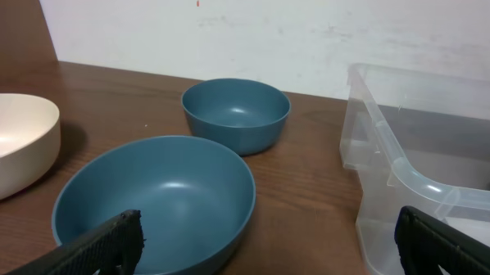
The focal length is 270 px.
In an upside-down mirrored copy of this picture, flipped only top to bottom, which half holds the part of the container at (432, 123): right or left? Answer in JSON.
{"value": "right"}
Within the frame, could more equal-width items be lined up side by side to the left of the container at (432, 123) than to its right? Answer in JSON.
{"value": "yes"}
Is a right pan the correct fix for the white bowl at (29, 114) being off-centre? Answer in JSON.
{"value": "no"}
